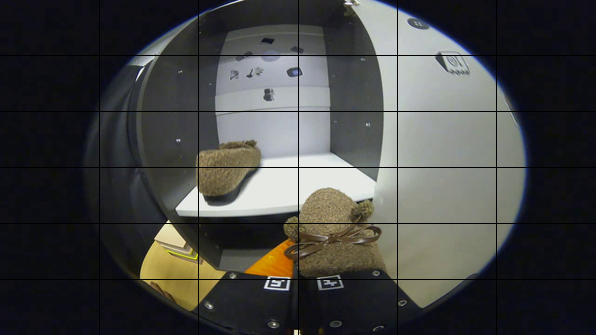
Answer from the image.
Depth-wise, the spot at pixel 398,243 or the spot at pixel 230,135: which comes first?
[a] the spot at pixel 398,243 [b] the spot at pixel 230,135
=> [a]
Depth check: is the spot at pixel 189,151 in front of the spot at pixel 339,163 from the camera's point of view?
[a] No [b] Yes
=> [b]
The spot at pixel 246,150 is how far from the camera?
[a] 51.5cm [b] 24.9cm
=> [b]
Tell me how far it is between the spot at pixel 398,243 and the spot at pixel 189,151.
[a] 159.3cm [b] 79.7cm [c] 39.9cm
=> [c]
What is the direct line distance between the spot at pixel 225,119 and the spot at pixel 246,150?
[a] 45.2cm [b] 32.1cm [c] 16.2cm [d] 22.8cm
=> [d]
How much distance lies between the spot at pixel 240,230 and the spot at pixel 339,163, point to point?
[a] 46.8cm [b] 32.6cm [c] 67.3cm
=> [b]
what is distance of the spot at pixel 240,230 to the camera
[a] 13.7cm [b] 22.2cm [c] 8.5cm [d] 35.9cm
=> [d]
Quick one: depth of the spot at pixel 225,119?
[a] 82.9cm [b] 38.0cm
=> [b]
